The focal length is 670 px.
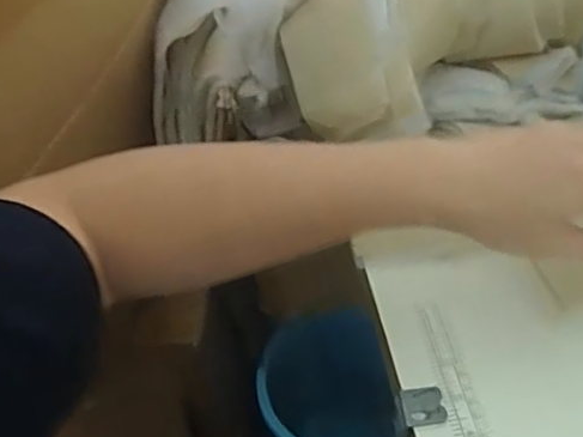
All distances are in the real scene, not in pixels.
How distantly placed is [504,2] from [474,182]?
264mm

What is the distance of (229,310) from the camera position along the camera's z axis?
92.1cm

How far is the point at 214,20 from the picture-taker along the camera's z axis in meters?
0.67

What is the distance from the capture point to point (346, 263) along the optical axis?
30.59 inches

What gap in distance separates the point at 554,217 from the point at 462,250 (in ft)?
0.48

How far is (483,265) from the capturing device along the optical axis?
0.49 meters

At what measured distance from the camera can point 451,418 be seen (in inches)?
16.39

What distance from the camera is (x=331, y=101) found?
1.670ft

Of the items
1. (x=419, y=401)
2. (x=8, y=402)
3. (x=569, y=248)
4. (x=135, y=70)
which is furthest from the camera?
(x=135, y=70)

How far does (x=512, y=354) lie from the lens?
473 mm

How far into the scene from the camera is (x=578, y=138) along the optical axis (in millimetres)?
368

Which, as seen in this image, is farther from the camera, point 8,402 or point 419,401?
point 419,401

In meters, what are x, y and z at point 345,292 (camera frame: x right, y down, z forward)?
(0.064, 0.088, 0.789)

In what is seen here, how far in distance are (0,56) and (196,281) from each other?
0.21 metres

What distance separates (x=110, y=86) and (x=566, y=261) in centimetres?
41.6

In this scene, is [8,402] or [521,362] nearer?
[8,402]

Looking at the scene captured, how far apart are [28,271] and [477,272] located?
0.32 metres

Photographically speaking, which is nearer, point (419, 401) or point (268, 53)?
point (419, 401)

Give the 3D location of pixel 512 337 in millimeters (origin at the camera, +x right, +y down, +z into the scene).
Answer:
(159, 85, 476)

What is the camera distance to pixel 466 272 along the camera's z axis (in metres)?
0.50

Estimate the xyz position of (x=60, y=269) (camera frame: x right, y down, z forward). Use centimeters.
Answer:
(-11.0, 2.5, 32.2)

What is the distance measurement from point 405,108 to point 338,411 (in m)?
0.76

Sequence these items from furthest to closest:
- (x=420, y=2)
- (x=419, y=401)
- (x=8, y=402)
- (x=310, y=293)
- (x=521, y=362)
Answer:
(x=310, y=293), (x=420, y=2), (x=521, y=362), (x=419, y=401), (x=8, y=402)
